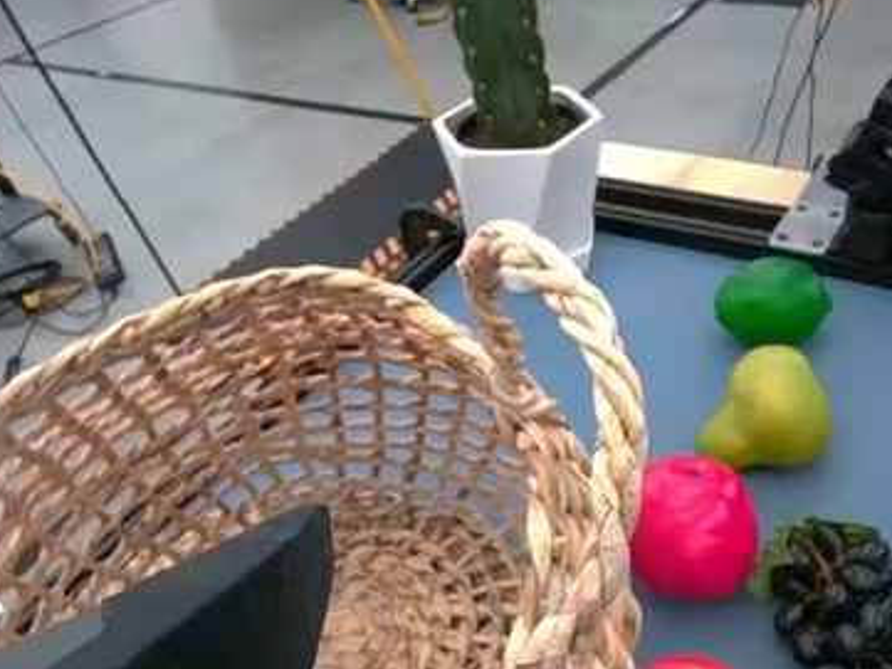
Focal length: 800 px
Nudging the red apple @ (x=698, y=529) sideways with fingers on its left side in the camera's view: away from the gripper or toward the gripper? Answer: away from the gripper
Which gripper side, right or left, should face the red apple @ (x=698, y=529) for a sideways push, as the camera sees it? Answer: right
